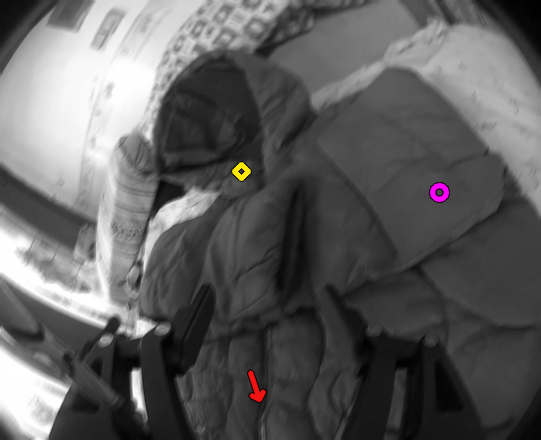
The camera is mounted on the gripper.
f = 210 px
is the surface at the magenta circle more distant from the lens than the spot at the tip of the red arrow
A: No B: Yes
A: No
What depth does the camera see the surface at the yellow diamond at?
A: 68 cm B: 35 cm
B: 35 cm
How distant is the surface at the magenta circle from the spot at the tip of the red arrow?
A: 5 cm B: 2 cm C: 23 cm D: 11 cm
C: 23 cm
